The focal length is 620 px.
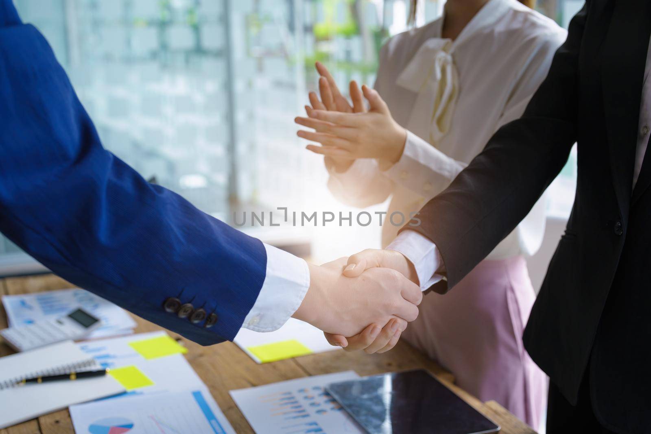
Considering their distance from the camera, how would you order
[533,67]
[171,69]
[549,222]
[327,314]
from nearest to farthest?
[327,314] < [533,67] < [549,222] < [171,69]

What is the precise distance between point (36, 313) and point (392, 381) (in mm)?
1053

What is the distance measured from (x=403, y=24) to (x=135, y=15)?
145 centimetres

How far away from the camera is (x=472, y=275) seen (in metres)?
1.46

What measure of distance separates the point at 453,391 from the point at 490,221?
0.35 meters

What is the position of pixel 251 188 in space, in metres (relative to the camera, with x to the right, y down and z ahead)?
(-0.42, -0.16, 3.51)

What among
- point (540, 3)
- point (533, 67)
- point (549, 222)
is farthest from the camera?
point (540, 3)

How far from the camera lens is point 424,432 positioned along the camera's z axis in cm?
102

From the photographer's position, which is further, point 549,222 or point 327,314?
point 549,222

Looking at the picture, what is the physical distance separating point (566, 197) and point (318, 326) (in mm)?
1526

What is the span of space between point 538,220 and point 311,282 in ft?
2.35

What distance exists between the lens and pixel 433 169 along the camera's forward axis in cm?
133

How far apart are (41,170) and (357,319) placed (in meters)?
0.57

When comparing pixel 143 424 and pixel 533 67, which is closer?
pixel 143 424

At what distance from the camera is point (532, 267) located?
2.16 meters

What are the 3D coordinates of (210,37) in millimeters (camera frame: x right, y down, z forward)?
(-617, -969, 3316)

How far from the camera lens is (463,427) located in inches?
41.3

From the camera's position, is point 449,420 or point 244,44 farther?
point 244,44

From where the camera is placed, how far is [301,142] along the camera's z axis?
3512mm

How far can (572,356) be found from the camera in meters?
1.00

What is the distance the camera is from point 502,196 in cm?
109

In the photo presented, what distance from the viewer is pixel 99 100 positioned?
3061 millimetres

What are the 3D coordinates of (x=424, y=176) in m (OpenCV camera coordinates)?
(0.22, -0.09, 1.35)
